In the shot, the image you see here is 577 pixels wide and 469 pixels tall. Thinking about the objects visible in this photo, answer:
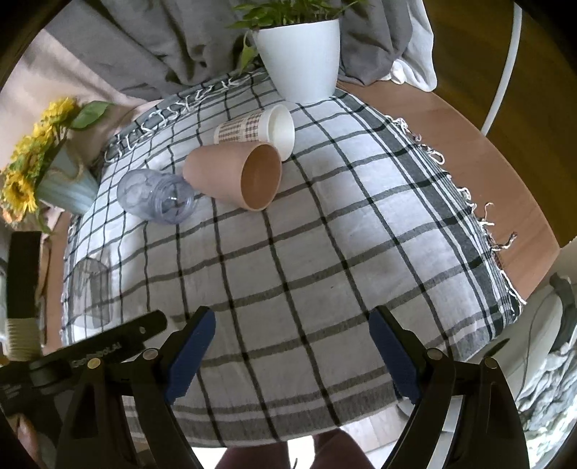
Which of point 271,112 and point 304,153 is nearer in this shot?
point 271,112

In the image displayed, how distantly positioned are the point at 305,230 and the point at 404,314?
12.8 cm

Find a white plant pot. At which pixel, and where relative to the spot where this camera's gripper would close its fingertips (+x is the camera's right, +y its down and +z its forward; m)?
[301, 57], offset (0.013, -0.314, 0.106)

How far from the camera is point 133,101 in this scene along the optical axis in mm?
356

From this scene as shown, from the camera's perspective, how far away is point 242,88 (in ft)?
1.249

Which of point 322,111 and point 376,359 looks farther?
point 322,111

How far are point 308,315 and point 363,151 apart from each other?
21.1 centimetres

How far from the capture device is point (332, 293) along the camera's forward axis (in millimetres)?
198

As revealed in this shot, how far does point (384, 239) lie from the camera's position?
20.8 cm

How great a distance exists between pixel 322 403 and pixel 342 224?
6.81 inches

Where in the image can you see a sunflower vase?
(54,180)

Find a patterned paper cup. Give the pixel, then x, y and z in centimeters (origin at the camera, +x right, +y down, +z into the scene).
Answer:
[258, 127], at (-3.7, -13.5, 22.3)

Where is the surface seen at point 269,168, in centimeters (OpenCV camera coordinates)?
(-2.5, -8.9, 23.8)

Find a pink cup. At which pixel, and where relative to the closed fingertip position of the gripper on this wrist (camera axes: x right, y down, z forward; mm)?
[236,176], offset (-52, -101, 63)

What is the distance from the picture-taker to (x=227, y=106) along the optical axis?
36.8 centimetres

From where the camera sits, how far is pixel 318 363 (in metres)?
0.175

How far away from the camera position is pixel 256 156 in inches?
8.74

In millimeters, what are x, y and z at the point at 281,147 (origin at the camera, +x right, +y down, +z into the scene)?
(-12, -127, 262)

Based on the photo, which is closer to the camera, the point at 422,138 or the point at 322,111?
the point at 422,138

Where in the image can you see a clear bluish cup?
(157, 196)

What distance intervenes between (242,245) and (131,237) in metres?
0.196

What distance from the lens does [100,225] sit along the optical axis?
12.20 inches
